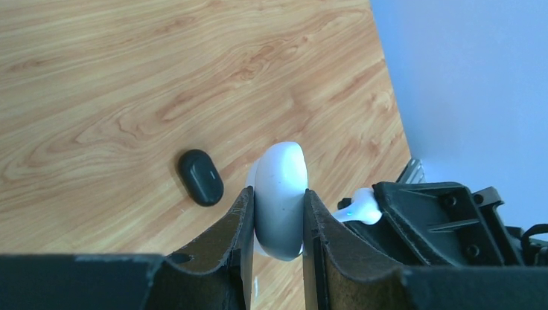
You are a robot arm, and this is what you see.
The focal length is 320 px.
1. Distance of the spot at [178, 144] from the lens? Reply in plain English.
From the viewpoint of this photo, the spot at [178, 144] is 35 cm away.
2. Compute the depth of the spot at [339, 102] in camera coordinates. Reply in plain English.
From the viewpoint of this photo, the spot at [339, 102] is 58 cm away.
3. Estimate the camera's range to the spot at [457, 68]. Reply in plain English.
The estimated depth of the spot at [457, 68] from the camera is 67 cm.
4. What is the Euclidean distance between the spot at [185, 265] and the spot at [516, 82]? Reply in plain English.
Measured in 3D, the distance from the spot at [185, 265] to the spot at [516, 82] is 76 cm.
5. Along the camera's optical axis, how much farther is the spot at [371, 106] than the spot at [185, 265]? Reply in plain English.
From the viewpoint, the spot at [371, 106] is farther than the spot at [185, 265] by approximately 60 cm.
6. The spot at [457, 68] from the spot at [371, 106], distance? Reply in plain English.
The distance from the spot at [457, 68] to the spot at [371, 106] is 20 cm.
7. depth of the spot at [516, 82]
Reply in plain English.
Along the camera's viewing axis, the spot at [516, 82] is 62 cm out.
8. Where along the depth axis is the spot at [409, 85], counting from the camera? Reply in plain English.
The spot at [409, 85] appears at a camera distance of 74 cm.
